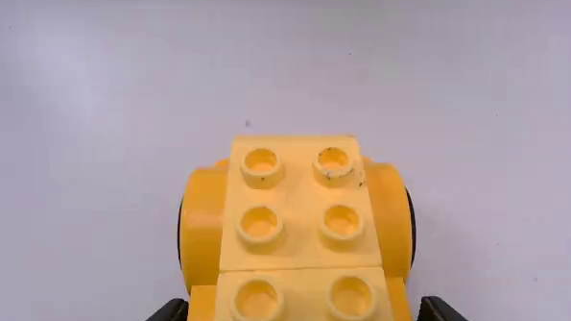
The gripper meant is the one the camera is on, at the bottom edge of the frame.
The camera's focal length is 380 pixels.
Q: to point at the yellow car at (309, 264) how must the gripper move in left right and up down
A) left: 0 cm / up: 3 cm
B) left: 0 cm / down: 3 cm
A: A) left: 0 cm / up: 3 cm
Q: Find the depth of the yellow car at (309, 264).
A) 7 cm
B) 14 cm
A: A) 7 cm
